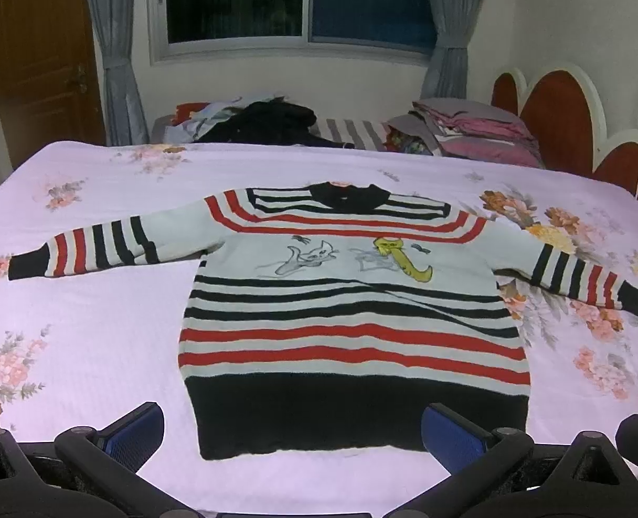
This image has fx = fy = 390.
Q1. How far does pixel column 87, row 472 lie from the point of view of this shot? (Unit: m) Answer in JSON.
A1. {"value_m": 0.065}

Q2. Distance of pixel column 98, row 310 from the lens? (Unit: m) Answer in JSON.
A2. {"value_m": 0.462}

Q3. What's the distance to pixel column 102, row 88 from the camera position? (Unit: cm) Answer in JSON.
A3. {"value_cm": 194.3}

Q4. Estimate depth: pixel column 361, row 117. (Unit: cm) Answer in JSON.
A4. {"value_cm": 224.7}

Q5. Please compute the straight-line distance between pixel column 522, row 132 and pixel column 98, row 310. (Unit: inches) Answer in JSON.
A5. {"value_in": 62.9}

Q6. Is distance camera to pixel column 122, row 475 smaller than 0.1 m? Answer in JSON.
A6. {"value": true}

